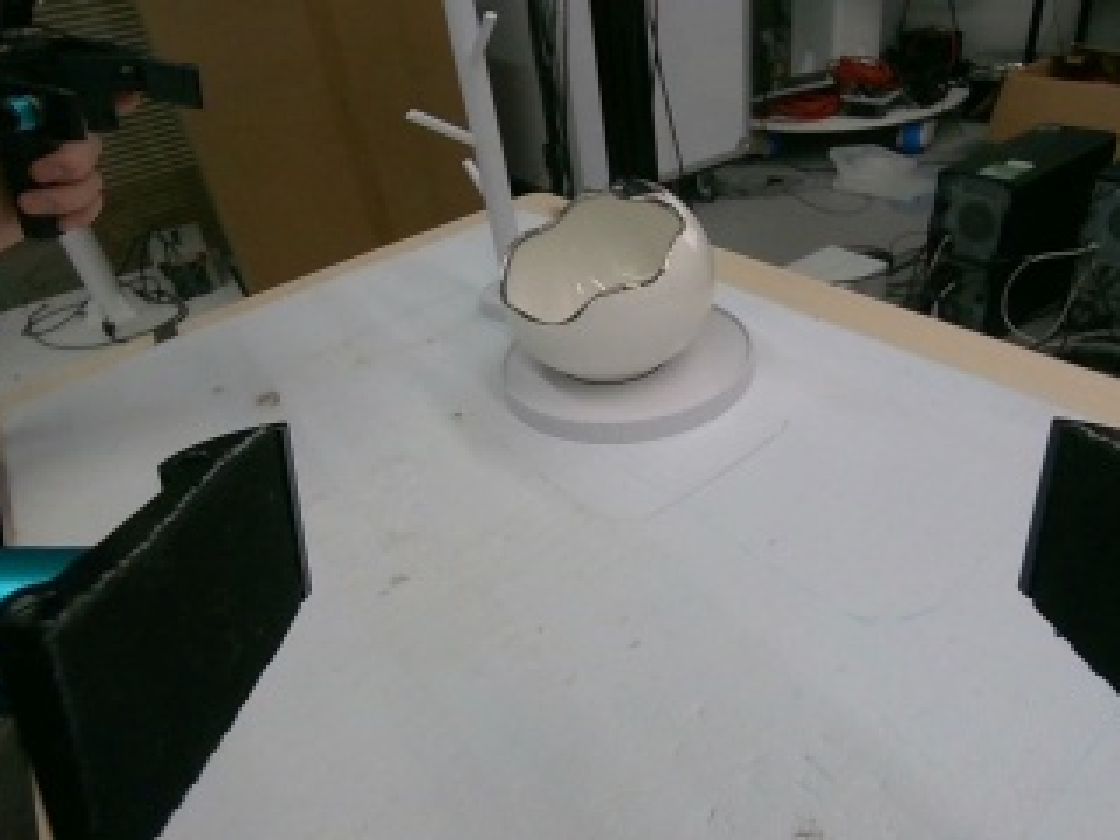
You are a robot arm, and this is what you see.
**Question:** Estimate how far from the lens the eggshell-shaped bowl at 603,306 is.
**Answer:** 16.4 in

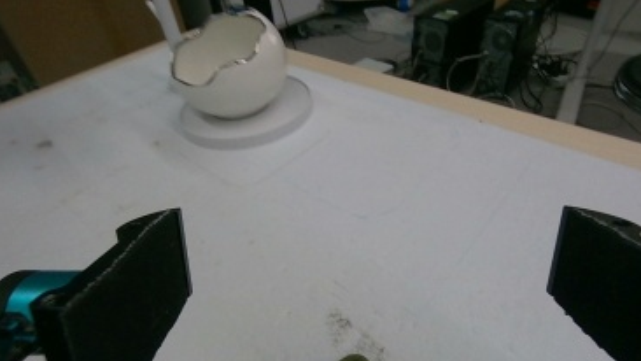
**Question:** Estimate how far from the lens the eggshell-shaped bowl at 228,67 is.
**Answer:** 15.1 in

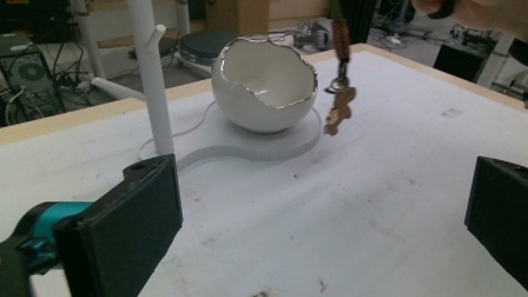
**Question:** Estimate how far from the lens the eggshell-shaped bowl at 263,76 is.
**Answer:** 16.6 in

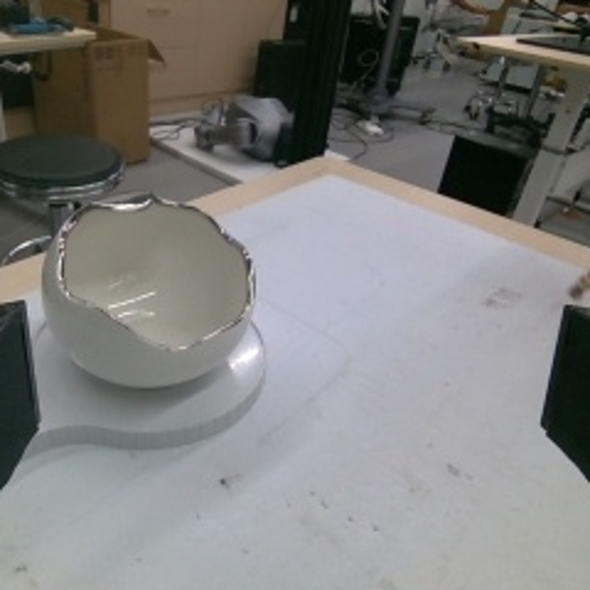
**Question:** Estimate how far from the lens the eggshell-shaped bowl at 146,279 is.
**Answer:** 15.0 in

